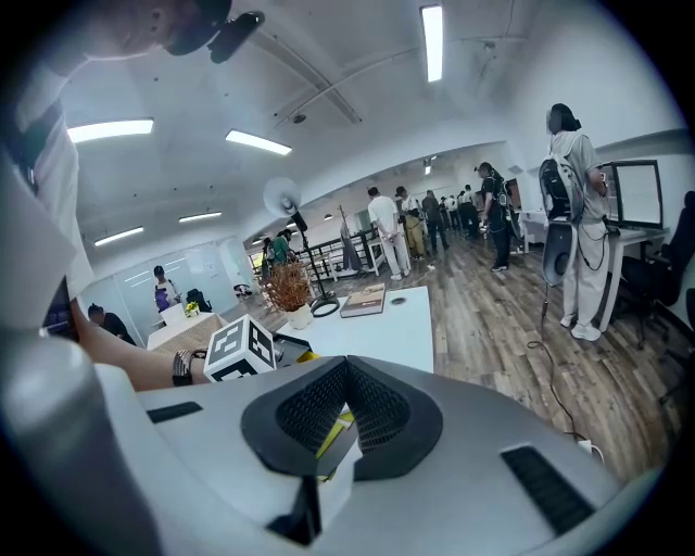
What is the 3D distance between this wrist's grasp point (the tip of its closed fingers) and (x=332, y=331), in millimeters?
463

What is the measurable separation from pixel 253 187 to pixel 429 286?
18.371 ft

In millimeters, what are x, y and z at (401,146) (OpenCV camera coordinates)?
(1071, -2586, 2648)

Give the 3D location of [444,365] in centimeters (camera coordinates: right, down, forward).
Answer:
(77.0, 69.2, 109.6)

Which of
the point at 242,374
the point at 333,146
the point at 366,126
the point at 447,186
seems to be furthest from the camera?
the point at 447,186

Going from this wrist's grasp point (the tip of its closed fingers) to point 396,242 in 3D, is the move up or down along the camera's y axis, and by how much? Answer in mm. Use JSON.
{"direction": "up", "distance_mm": 683}

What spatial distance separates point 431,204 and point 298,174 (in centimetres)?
348.5

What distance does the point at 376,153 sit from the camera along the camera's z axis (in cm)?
290.6

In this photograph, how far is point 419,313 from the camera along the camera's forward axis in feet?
1.59

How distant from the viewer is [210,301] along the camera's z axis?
4.49m

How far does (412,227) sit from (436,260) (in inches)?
35.33

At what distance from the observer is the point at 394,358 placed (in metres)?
0.35

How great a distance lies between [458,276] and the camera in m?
2.29

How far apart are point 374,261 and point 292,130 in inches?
131.92

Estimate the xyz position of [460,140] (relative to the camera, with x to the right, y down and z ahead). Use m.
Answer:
(2.101, -2.522, 2.138)

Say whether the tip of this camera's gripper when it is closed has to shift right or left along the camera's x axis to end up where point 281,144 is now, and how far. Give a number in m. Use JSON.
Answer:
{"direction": "left", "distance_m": 1.043}

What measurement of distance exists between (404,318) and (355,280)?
128.84 inches

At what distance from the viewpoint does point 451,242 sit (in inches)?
167.06

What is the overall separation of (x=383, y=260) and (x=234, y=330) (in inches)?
179.10

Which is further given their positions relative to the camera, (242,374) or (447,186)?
(447,186)

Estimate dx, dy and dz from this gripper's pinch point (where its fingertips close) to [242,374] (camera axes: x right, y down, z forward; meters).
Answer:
(-0.106, 0.052, 0.041)

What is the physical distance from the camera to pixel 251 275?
19.573 ft

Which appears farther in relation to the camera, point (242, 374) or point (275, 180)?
point (275, 180)

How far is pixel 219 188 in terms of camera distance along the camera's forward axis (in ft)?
12.70

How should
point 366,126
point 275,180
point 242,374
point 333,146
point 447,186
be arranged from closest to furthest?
1. point 242,374
2. point 275,180
3. point 366,126
4. point 333,146
5. point 447,186

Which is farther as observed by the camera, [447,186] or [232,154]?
[447,186]

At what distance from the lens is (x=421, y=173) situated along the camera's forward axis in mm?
5229
